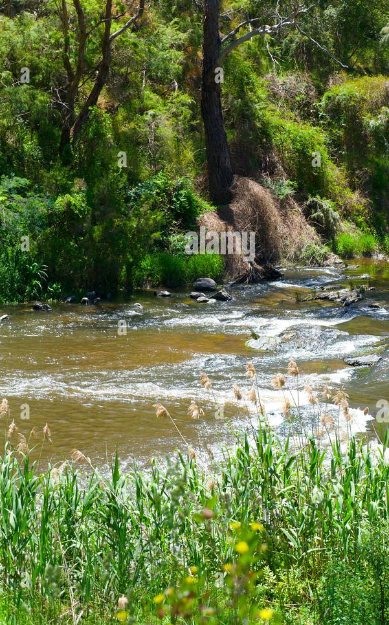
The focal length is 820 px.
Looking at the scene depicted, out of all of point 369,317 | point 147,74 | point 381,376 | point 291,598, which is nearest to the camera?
point 291,598

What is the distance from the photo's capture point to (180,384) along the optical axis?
11.7 meters

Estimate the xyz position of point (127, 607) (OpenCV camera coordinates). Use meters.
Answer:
(-0.34, 1.51, 4.25)

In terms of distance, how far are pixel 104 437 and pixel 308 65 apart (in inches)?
859

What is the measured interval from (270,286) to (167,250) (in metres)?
2.66

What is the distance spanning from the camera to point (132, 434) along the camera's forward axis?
973 cm

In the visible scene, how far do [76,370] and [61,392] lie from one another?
118 centimetres

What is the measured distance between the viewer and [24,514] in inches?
211

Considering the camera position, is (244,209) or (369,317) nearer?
(369,317)

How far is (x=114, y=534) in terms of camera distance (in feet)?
17.9

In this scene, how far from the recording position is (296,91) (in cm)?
2650

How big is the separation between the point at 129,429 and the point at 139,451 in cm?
75

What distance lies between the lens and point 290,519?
5.90 metres

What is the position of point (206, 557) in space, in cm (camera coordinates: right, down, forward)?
(8, 161, 545)

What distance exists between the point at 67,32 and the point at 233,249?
663 centimetres

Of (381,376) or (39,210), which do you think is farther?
(39,210)

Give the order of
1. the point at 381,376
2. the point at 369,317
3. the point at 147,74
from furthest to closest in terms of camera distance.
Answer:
the point at 147,74 > the point at 369,317 > the point at 381,376

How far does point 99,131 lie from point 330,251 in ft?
23.7

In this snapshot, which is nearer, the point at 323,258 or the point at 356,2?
the point at 323,258

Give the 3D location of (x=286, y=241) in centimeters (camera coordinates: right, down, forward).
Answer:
(249, -192, 2196)

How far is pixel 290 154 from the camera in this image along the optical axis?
24.3m

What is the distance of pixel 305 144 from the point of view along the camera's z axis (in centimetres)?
2426

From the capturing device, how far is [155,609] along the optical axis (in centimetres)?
449
